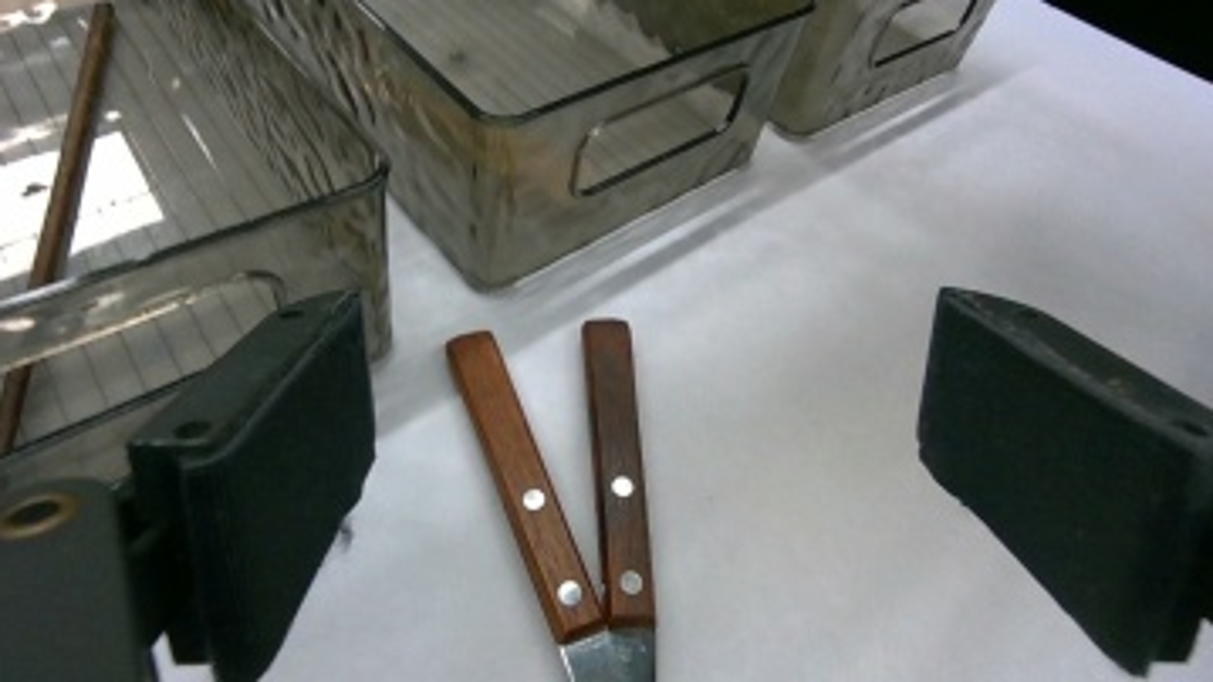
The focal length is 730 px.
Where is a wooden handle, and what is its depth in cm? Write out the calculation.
Pixel: (474, 352)
Opposite edges: (466, 334), (581, 634)
Apparent span = √((581 − 466)² + (634 − 334)²) = 321 px
Real span ≈ 9.6 cm
Depth = focal length × real span / apparent span = 730 × 9.6 / 321 = 21.8 cm
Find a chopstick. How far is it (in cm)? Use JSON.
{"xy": [62, 214], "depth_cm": 25.0}
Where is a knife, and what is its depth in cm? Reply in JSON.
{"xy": [603, 636], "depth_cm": 18.2}
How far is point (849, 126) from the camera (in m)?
0.36
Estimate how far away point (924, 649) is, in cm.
19.8
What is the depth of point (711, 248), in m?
0.29
